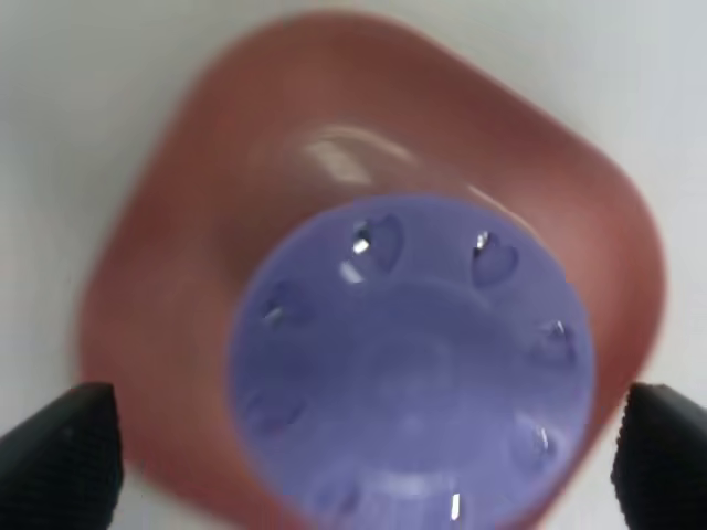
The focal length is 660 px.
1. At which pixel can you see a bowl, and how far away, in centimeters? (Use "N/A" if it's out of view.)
222,145, 18.4 cm
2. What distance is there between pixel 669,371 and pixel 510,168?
7.5 cm
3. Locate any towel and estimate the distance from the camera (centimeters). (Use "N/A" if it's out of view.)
N/A
